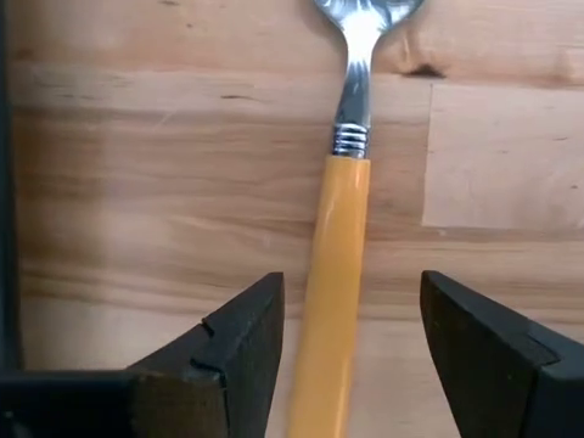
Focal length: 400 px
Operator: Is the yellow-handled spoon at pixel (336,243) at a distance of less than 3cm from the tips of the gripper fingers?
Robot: yep
